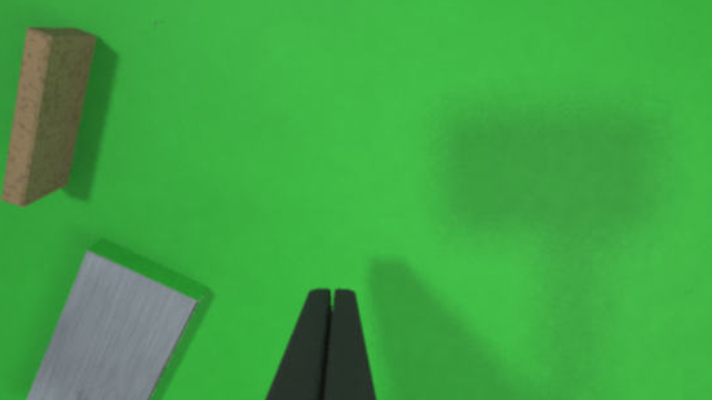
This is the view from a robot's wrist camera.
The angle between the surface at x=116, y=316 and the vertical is 90 degrees.
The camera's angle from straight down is 20 degrees.
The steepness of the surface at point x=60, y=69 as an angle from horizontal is 90 degrees.
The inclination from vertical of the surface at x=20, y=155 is 90 degrees.
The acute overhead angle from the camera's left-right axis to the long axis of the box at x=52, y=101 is 70 degrees.
